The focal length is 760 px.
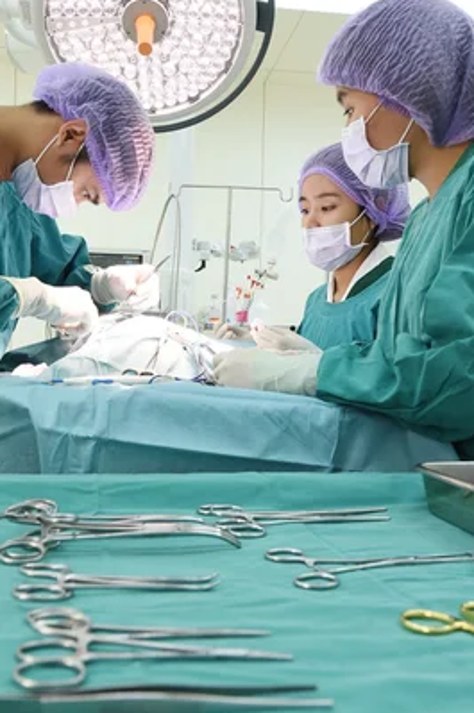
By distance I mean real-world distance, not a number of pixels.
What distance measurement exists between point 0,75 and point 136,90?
415 cm

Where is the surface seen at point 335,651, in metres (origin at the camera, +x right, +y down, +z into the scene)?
(0.07, 0.22, 0.56)

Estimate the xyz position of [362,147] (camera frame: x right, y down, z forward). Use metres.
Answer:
(0.26, -0.44, 1.63)

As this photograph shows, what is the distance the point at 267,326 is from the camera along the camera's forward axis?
188cm

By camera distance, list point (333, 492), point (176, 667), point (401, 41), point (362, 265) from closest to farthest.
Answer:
point (176, 667), point (333, 492), point (401, 41), point (362, 265)

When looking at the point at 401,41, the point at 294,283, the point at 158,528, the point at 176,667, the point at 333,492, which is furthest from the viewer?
the point at 294,283

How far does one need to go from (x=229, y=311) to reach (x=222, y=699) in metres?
3.49

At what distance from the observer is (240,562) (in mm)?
800

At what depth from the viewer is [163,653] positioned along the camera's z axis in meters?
0.53

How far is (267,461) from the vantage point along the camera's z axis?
3.96 ft

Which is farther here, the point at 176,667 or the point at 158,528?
the point at 158,528

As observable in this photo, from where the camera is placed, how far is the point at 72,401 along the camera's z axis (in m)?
1.15

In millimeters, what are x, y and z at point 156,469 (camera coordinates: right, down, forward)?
(-127, 177, 1181)

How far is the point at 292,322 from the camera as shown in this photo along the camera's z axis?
17.5ft

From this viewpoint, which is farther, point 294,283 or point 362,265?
point 294,283

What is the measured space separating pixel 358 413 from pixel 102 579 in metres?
0.67

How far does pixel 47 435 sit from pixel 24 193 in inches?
37.7

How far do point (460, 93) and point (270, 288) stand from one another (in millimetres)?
3771

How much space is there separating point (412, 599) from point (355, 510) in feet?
1.08

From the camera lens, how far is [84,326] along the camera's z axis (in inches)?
78.0

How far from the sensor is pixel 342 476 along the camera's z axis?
113cm

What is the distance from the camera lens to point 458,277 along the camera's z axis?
117 centimetres

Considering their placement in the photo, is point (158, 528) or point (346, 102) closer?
point (158, 528)
